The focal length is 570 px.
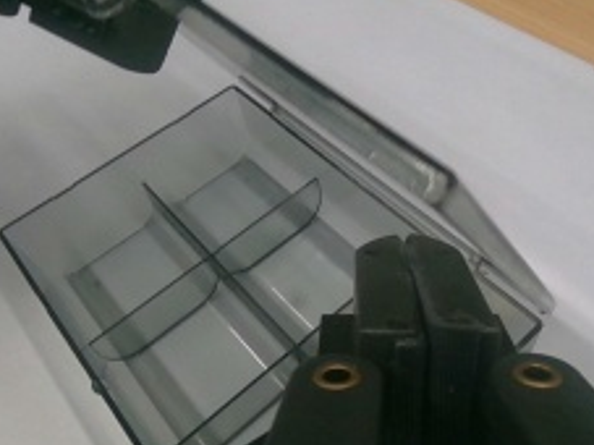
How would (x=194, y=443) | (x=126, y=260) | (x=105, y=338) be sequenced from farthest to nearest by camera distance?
(x=126, y=260), (x=105, y=338), (x=194, y=443)

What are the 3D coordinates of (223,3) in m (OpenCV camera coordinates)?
(-0.050, -0.152, 0.408)

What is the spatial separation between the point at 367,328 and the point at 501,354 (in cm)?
1.8

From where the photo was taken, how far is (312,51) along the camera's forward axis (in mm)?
360

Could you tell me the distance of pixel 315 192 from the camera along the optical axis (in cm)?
26.2

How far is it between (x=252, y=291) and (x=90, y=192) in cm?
8.4

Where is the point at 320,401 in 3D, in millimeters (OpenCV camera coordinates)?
(3, 21, 65)

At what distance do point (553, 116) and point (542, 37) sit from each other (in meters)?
0.096

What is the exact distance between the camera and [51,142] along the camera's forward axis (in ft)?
1.134

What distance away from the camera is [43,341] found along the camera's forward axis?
0.262m

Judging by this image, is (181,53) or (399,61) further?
(181,53)

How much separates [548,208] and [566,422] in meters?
0.222

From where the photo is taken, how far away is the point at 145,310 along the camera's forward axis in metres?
0.260

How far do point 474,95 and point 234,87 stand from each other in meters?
0.134

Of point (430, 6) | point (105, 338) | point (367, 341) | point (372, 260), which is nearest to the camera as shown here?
point (367, 341)

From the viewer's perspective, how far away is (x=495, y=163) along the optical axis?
28.2 centimetres

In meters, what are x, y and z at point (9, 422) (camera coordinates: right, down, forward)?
(-0.118, 0.083, 0.240)

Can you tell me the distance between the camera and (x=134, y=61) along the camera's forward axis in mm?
192

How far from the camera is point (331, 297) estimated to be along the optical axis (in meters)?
0.248

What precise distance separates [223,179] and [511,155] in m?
0.149

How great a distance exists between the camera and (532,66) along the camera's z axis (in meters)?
0.320

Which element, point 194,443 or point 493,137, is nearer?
point 194,443
